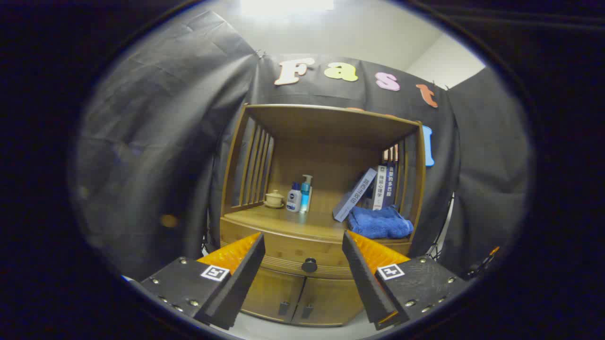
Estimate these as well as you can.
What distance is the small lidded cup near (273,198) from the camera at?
Approximately 62.9 cm
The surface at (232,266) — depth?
Approximately 7.8 cm
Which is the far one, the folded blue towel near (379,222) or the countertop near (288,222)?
The countertop
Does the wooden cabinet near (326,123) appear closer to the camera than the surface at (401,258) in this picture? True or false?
False
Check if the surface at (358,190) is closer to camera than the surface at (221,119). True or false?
True
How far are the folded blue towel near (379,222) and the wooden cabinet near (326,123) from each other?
Approximately 38.6 cm
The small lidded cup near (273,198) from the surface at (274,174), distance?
Approximately 16.6 cm
